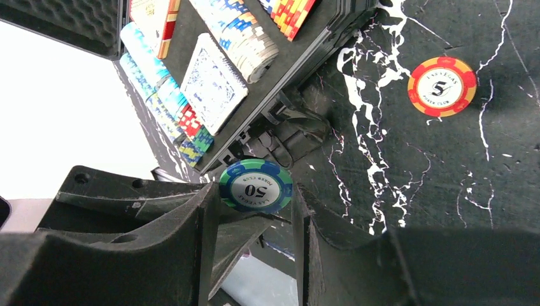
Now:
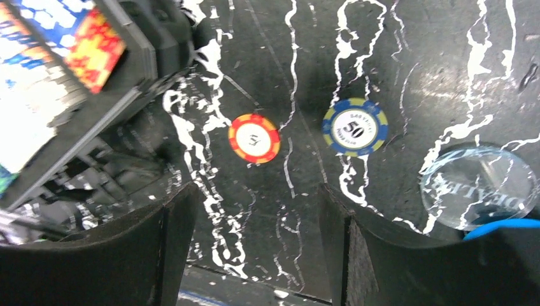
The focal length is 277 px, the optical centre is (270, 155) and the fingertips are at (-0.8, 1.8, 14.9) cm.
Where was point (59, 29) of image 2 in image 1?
out of view
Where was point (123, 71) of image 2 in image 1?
[317, 13]
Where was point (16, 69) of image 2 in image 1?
[233, 31]
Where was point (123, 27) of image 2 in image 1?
out of view
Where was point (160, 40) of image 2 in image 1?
out of view
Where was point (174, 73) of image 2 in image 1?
[361, 14]
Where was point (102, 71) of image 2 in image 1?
[302, 11]
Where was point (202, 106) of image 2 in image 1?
[378, 58]
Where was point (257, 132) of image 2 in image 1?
[445, 77]
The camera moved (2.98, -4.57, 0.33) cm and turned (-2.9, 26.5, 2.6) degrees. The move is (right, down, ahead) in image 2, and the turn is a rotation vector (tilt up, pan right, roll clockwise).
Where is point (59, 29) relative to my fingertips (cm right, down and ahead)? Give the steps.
Same point in image 1: out of view, so can't triangulate
Estimated depth ~ 13.4 cm
Right of the camera ~ -10.4 cm
Down from the camera ~ -6.2 cm
Offset = (right, down, depth) - fingertips = (-10.4, -6.2, 13.4) - (-0.8, 1.8, 14.9) = (-9.6, -8.0, -1.5) cm
Between the fingers? no
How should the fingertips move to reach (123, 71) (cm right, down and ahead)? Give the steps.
Same point in image 1: (317, 13)
Lens distortion: small
Corrected for the turn = (317, 13) rotated by (2.9, -26.5, -2.6) degrees = (178, -10)
Parallax in y = -10 - 71 = -81 px
Pixels from centre = -10 - 155 = -165 px
Depth = (focal length * move down - pixels from centre * move ahead) / parallax = (277 * (-4.57) - (-165) * 0.33) / (-81) = (-1265.89 - (-54.45)) / (-81) = -1211.44 / (-81) = 15.0 cm
Right of the camera = (x - centre x) * depth / focal length = (123 - 270) * 15.0 / 277 = -8.0 cm
Down from the camera = (y - centre y) * depth / focal length = (71 - 155) * 15.0 / 277 = -4.5 cm
Offset = (right, down, depth) - fingertips = (-8.0, -4.5, 15.0) - (-0.8, 1.8, 14.9) = (-7.2, -6.3, 0.1) cm
Between the fingers? no
